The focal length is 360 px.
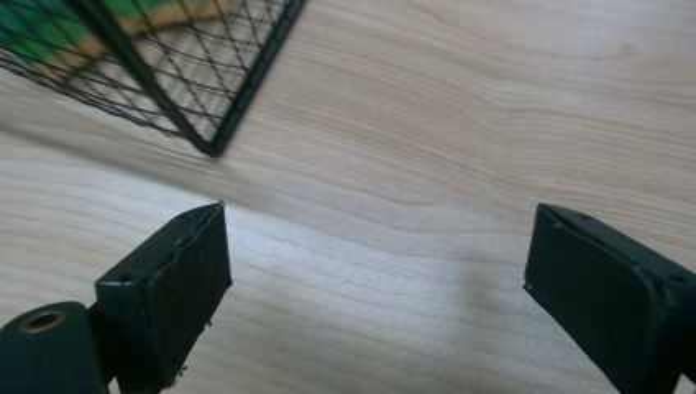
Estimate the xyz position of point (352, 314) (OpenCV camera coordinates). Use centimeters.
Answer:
(0.2, 3.9, 11.7)

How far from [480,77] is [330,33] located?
6.8 centimetres

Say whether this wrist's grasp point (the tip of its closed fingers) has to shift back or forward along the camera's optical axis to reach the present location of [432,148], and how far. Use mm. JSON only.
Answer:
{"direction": "forward", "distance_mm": 24}

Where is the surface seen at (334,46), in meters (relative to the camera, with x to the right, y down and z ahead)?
(-0.006, -0.066, 0.157)

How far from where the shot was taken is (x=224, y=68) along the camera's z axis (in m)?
0.156

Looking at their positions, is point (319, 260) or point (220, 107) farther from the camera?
point (220, 107)

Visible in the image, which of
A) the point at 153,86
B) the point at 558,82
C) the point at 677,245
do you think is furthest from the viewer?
the point at 558,82

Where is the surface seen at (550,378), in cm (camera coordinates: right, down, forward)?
(6.2, 5.5, 10.7)

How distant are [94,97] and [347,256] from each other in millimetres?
130

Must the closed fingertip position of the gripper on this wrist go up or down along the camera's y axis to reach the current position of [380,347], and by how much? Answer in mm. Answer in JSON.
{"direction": "down", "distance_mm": 41}

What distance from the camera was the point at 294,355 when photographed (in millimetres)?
113

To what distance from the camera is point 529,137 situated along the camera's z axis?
0.447 feet

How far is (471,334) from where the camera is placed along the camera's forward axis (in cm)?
11.3

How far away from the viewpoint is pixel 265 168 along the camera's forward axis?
13.7 centimetres

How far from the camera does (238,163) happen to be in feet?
0.454

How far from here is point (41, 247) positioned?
131mm

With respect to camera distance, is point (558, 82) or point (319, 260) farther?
point (558, 82)

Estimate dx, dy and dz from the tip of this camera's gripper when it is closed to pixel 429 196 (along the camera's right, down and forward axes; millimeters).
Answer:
(21, -7, 17)

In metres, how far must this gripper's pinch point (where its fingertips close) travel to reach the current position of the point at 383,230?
0.015

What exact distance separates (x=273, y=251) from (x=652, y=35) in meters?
0.181

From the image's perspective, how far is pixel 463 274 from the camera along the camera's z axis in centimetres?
11.9

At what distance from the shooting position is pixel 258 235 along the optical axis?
0.420 ft

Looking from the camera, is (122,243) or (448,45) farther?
(448,45)

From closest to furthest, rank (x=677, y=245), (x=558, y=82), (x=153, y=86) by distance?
1. (x=153, y=86)
2. (x=677, y=245)
3. (x=558, y=82)

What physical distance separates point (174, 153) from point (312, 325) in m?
0.086

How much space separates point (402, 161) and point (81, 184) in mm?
126
